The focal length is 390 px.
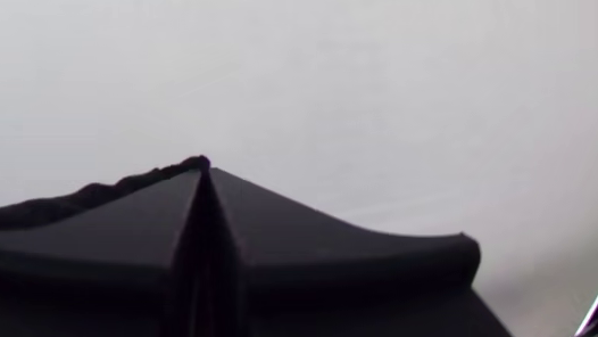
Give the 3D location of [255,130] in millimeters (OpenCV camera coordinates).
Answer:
(-44, -38, 389)

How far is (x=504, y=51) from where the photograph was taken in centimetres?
37.4

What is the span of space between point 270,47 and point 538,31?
1.015 feet

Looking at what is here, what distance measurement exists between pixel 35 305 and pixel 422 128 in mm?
405

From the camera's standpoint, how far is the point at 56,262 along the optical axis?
3.6cm

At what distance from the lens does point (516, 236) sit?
1.623 ft

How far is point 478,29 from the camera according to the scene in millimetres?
360

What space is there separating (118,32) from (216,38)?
3.90 inches

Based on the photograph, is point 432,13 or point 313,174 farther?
point 313,174

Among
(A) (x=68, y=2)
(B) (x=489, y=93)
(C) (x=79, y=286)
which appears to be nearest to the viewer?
(C) (x=79, y=286)

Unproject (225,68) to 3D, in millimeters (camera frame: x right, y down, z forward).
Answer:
(-69, -94, 358)

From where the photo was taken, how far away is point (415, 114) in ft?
1.30

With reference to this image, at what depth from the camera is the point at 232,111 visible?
0.38m

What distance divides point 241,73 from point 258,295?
0.34 meters

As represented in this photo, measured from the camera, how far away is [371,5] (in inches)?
13.42

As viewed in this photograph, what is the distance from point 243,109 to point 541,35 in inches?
13.77

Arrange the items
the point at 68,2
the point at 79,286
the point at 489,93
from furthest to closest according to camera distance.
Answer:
the point at 489,93, the point at 68,2, the point at 79,286

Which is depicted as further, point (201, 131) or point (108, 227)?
point (201, 131)

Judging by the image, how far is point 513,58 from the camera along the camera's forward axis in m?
0.38

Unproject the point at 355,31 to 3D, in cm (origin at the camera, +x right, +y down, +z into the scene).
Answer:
(5.6, -12.5, 35.1)

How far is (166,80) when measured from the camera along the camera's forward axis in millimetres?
359

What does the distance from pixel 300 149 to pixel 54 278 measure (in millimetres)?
371
